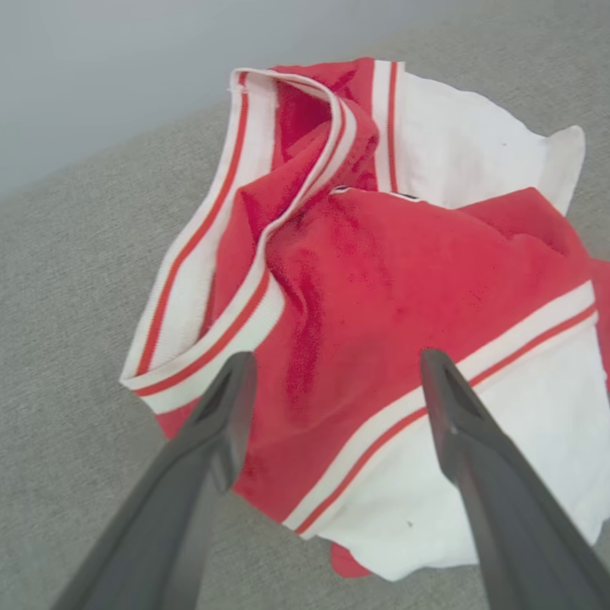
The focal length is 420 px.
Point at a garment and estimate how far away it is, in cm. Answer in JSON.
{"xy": [415, 280], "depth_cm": 16.5}
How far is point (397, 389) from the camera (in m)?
0.163
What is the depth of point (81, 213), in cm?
26.4
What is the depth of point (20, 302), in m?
0.243
